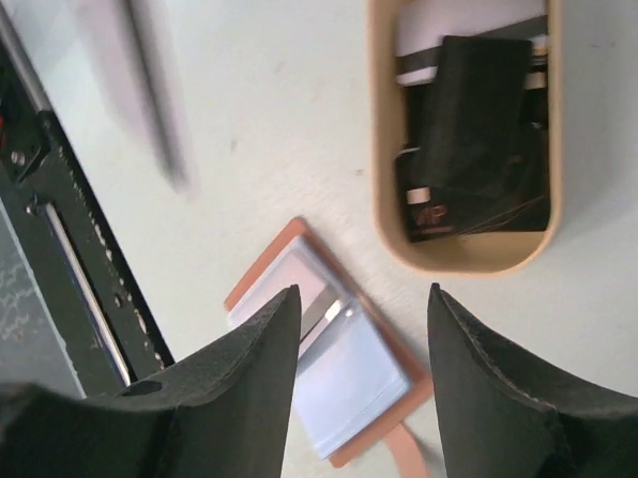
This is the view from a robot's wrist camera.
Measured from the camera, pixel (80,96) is 47.7 centimeters away.
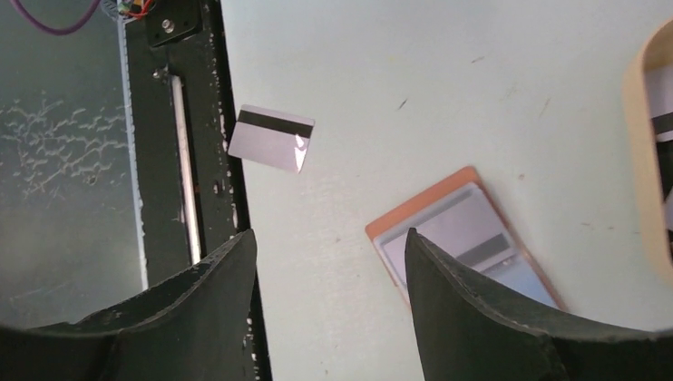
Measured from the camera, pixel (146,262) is 41.9 centimeters away.
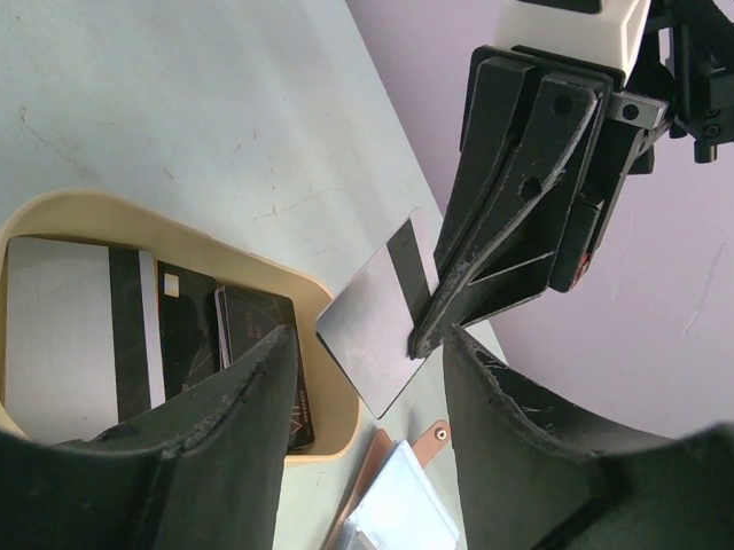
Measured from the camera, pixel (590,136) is 18.7 centimeters away.
